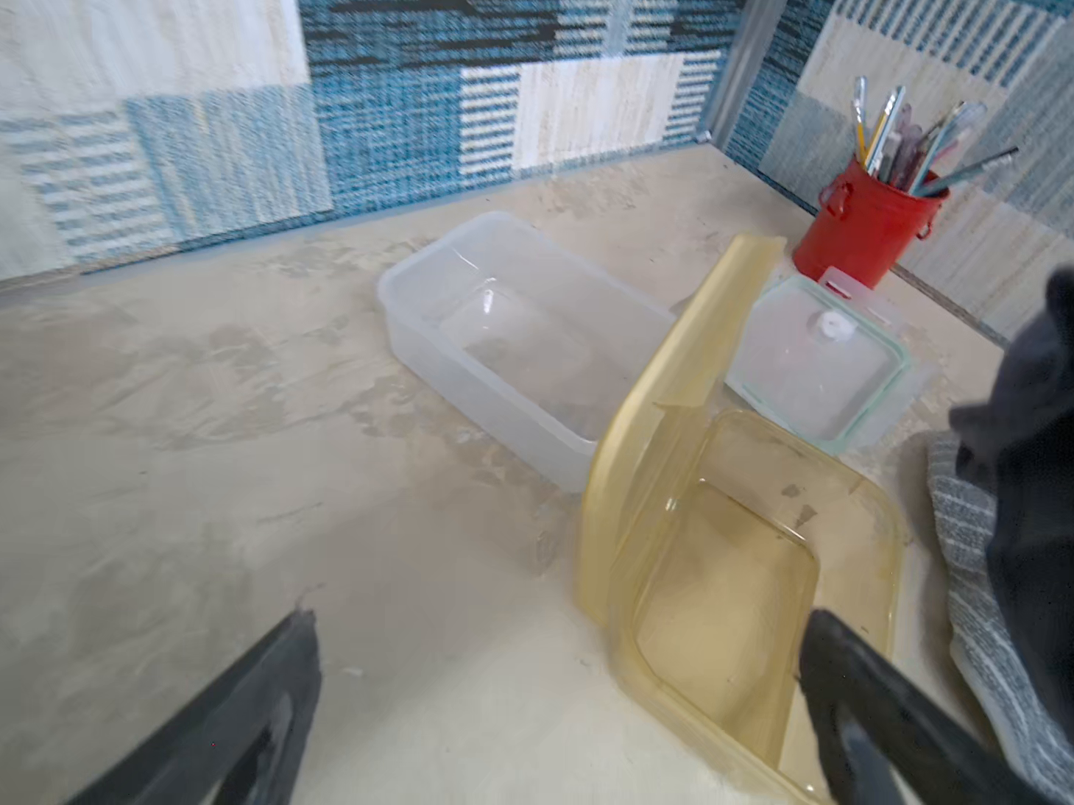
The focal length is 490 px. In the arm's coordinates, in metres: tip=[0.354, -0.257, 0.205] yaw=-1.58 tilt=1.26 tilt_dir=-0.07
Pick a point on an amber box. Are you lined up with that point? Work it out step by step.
Amber box: at (720, 594)
Spot straight below the gripper: (492, 774)
Error right in the image: about 0.129 m
Error up in the image: about 0.082 m
Image right, in the arm's axes = (cos(yaw), sin(yaw)) = (cos(-1.58), sin(-1.58)) = (-0.009, -1.000)
Image up, in the arm's axes = (-sin(yaw), cos(yaw)) = (1.000, -0.009)
Move = error right * image right + error up * image up = 0.129 * (-0.009, -1.000) + 0.082 * (1.000, -0.009) = (0.081, -0.130) m
New position = tip + move = (0.354, -0.257) + (0.081, -0.130) = (0.435, -0.387) m
Length of the move = sqrt(0.081^2 + (-0.130)^2) = 0.153 m
Lined up (within 0.02 m)? 0.153 >= 0.02, so no
